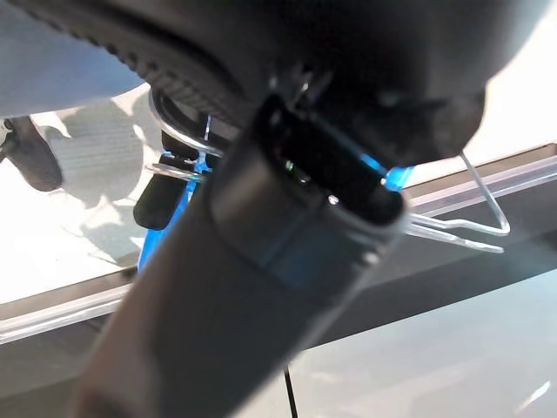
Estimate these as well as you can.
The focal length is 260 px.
Does the point at (468, 218) lie farther from the camera than the point at (464, 172)?
no

Does the point at (47, 117) lie farther from the camera than the point at (125, 272)?
no

How far from the camera would you say the point at (440, 244) is?
Roughly 0.505 metres from the viewpoint.

How distant is the point at (440, 244) from the point at (464, 172)?
0.182 metres or so.

